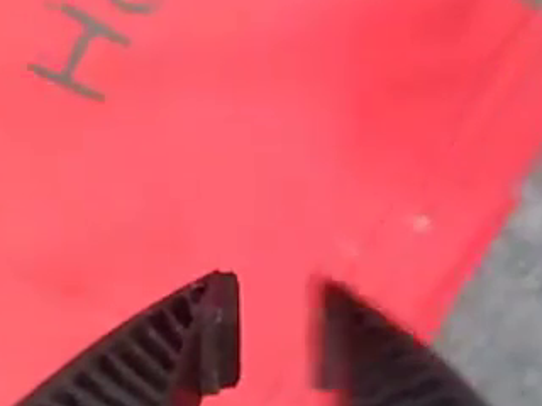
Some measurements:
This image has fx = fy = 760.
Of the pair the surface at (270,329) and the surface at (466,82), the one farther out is the surface at (270,329).
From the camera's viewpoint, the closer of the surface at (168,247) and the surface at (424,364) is the surface at (424,364).
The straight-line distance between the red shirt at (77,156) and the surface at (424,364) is 9.4 centimeters.
